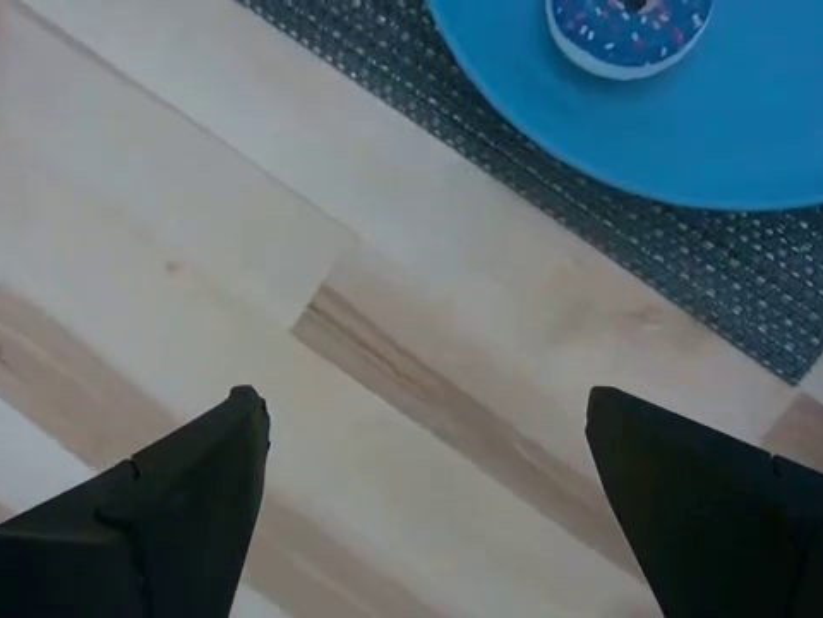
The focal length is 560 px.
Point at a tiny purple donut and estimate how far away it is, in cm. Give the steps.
Position in the image: (624, 40)
Endpoints: (556, 40), (696, 40)
Span in pixels = 696 - 556 = 140 px
Real span ≈ 4.0 cm
Depth = focal length · real span / span in pixels = 560 · 4.0 / 140 = 16.0 cm
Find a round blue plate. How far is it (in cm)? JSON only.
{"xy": [777, 126], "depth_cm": 17.3}
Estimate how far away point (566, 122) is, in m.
0.17
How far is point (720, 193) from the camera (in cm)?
15.9
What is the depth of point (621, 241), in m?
0.19
